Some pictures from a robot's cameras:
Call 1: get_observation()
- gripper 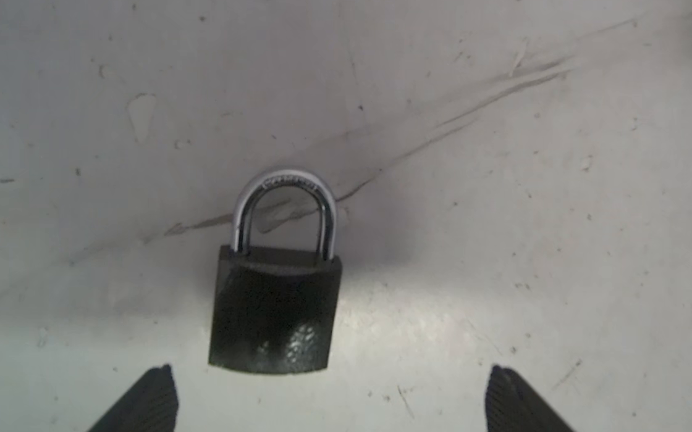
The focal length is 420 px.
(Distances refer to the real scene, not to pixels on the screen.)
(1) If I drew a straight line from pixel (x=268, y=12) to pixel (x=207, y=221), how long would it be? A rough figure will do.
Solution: 5cm
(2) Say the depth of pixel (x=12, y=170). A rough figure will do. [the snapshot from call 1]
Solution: 10cm
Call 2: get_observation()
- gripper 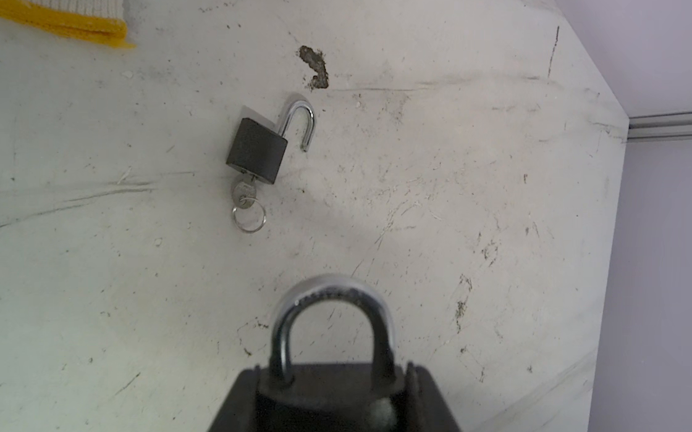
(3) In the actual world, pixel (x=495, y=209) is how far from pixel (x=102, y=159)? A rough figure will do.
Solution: 36cm
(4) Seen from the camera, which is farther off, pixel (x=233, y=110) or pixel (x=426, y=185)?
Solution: pixel (x=426, y=185)
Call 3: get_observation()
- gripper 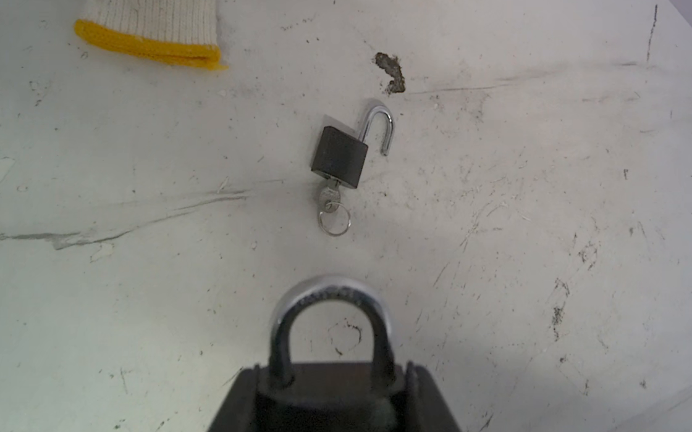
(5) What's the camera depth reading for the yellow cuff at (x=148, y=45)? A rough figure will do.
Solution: 20cm
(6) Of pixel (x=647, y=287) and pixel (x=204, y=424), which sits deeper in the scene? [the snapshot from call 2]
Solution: pixel (x=647, y=287)
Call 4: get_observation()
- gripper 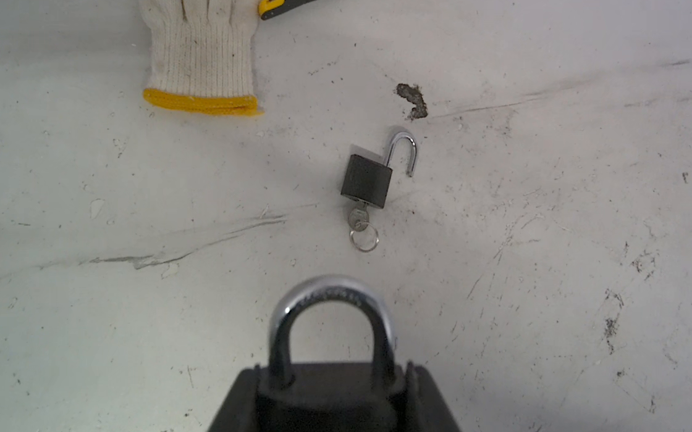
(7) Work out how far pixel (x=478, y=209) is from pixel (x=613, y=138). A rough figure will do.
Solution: 16cm
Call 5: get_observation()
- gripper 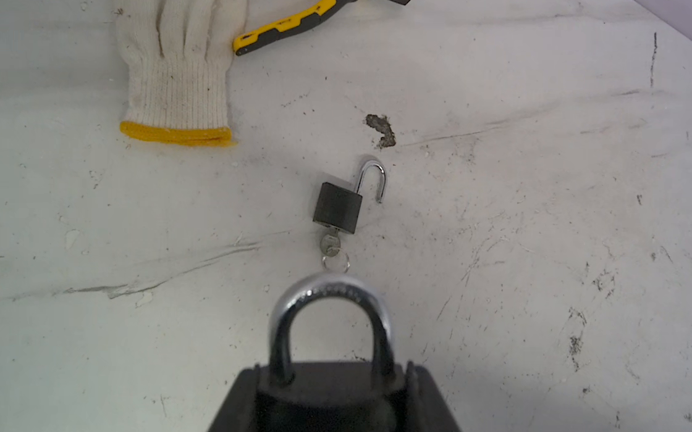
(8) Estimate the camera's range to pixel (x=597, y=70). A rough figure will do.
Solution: 44cm
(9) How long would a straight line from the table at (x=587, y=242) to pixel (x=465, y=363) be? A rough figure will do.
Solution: 17cm
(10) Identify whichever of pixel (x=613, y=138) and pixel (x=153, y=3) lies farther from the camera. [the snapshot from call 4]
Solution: pixel (x=613, y=138)
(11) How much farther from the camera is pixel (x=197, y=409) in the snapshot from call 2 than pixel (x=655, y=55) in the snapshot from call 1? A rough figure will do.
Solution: 13cm
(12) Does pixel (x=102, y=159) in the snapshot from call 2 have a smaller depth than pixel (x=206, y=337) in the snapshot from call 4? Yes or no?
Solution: yes
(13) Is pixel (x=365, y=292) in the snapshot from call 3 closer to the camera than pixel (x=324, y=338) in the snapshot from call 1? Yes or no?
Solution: yes
